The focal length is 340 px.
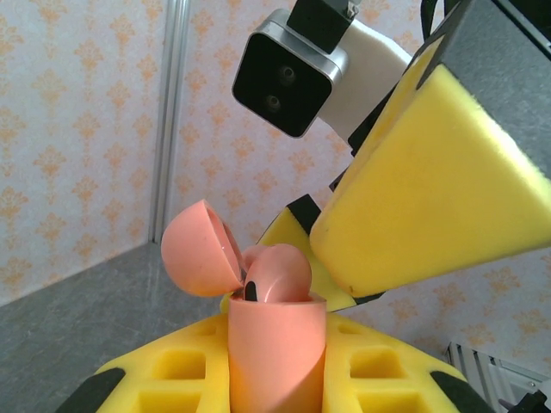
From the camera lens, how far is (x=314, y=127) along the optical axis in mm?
693

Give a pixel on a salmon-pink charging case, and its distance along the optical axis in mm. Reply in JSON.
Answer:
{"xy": [275, 343], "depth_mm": 66}

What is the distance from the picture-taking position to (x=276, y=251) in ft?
0.269

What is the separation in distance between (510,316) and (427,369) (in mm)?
721

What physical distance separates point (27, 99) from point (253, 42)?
541 mm

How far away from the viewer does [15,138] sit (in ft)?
1.710

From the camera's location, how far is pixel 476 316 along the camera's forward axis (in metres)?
0.650

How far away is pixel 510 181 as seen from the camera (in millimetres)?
51

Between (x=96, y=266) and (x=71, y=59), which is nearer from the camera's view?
(x=71, y=59)

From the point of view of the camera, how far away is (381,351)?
7.3 cm

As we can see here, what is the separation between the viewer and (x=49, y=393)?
1.367ft

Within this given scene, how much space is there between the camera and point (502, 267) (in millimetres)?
615

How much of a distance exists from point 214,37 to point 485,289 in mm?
750

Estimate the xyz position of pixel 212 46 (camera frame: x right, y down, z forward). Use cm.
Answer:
(-12.9, -35.3, 73.7)

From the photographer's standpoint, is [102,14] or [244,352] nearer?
[244,352]

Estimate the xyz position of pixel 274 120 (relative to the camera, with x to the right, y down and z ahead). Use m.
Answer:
(0.001, -0.043, 0.165)

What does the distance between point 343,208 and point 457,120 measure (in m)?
0.023
